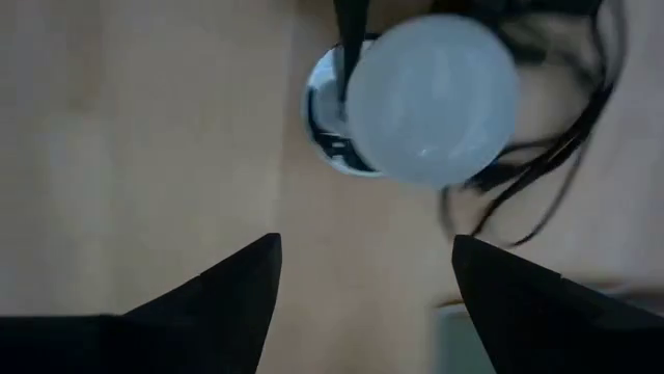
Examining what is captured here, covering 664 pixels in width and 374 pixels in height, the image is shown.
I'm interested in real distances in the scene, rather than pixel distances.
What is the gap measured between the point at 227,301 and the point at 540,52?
0.901 ft

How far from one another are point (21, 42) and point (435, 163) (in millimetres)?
289

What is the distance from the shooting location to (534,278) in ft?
0.24

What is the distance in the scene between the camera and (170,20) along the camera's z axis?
0.23 meters

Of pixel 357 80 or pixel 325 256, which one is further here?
pixel 325 256

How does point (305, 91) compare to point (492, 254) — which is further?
point (305, 91)

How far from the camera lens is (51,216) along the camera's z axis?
259 mm

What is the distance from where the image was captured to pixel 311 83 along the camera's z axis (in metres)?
0.24

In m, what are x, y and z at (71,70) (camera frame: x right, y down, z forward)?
(-0.186, -0.084, 0.235)

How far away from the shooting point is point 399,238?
27.7 cm

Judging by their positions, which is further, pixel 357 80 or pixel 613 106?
pixel 613 106

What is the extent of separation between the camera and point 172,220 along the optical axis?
265 mm

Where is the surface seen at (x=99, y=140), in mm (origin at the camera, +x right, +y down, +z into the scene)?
(-175, -36, 248)

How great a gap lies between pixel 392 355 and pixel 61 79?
13.40 inches

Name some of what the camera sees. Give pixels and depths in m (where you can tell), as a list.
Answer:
- black cord (560, 156)
- bulb (431, 99): 0.111 m

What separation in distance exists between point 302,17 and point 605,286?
33.7cm

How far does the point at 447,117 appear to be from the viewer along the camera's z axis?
11.2 centimetres

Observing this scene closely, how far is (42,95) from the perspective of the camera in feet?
0.78
